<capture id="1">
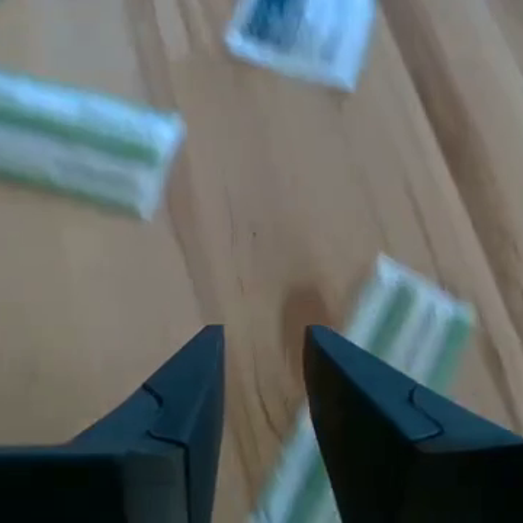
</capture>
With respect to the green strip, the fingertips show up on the right side of the frame.
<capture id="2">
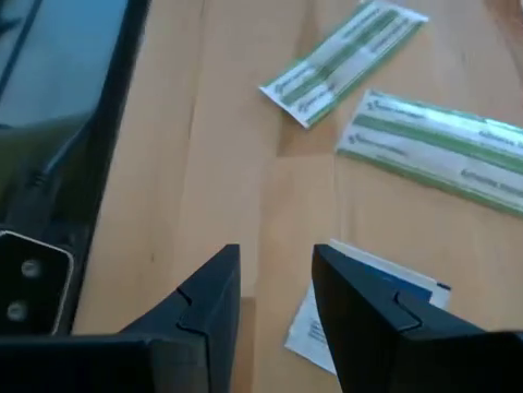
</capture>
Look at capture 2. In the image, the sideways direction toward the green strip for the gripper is right.
